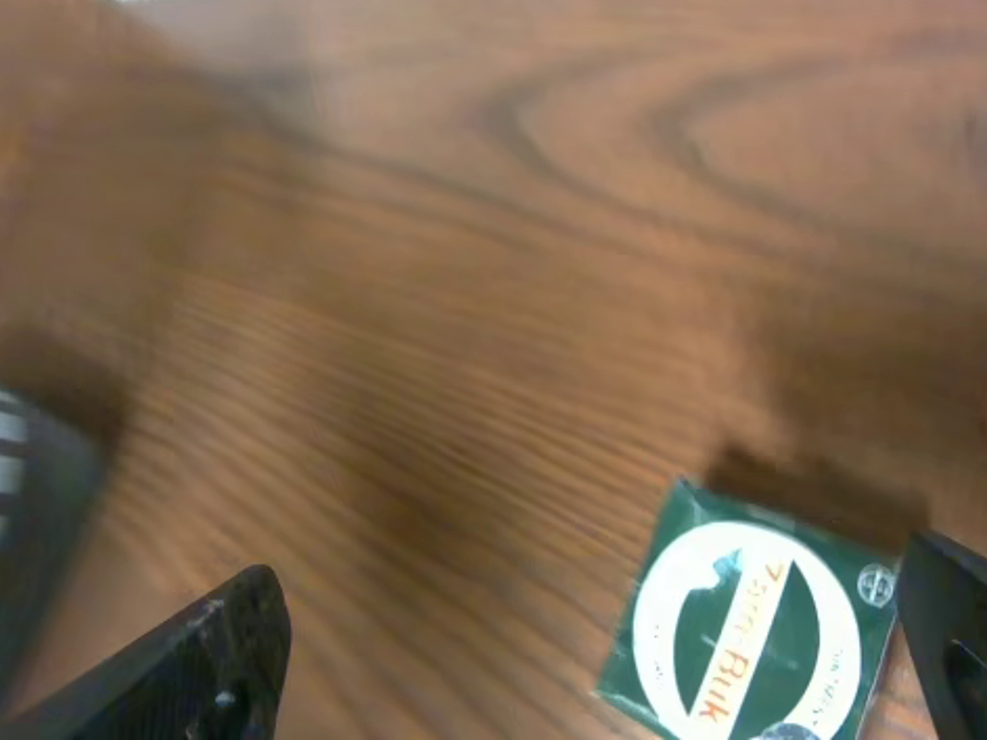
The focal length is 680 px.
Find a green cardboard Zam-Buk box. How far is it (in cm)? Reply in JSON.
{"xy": [753, 634], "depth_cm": 16.5}
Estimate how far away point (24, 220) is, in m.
0.505
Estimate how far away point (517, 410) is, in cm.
24.5
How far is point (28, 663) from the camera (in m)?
0.334
